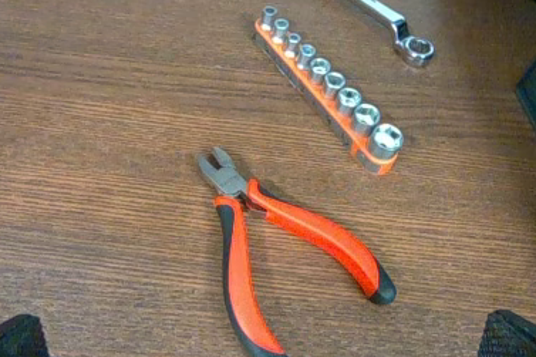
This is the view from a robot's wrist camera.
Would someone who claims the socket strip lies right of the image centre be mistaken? No
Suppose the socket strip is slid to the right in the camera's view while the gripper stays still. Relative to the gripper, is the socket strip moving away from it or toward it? Away from it
